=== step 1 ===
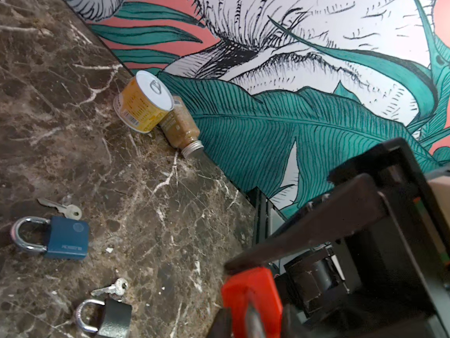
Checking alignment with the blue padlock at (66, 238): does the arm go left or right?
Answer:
Should be left.
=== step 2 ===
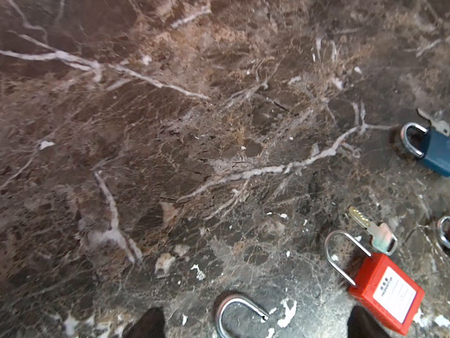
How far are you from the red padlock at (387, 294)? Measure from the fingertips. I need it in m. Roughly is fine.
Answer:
About 0.16 m.
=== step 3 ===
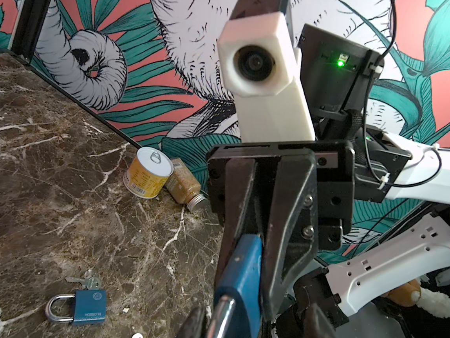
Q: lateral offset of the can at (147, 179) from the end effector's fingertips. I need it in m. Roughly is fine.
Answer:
Estimate: 0.19 m left.
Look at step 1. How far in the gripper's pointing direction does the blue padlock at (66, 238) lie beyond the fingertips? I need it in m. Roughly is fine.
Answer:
That'd be 0.14 m.
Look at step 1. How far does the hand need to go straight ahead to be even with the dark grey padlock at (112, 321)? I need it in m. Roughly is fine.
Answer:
About 0.10 m along the axis.
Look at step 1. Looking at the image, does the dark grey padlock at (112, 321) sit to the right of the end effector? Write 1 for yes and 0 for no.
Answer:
0
